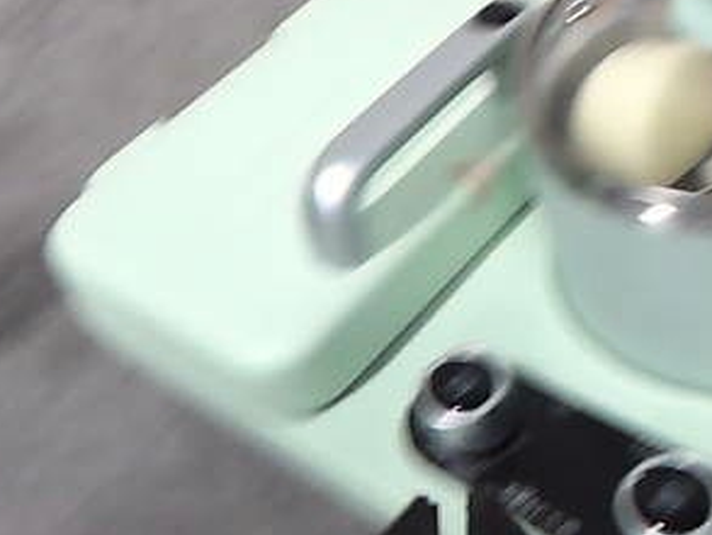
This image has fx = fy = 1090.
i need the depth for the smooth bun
38.0 cm.
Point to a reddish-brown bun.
I don't see the reddish-brown bun anywhere in the frame.
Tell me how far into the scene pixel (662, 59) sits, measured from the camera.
I'd say 38.8 cm.
